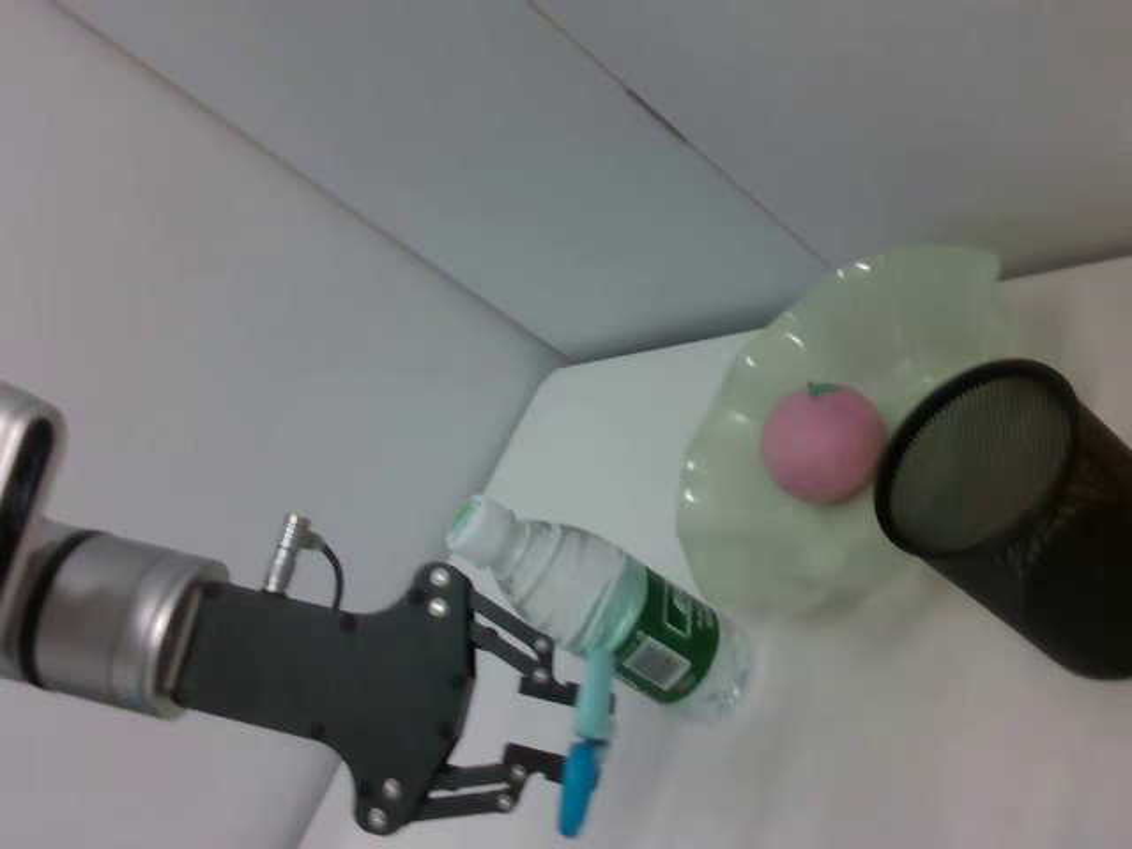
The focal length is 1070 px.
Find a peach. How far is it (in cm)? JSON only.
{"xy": [819, 443], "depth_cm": 55.8}
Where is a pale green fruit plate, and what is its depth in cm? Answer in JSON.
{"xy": [885, 319], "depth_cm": 60.0}
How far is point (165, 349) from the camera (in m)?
0.890
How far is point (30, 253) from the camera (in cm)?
84.3
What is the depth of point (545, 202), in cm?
77.3
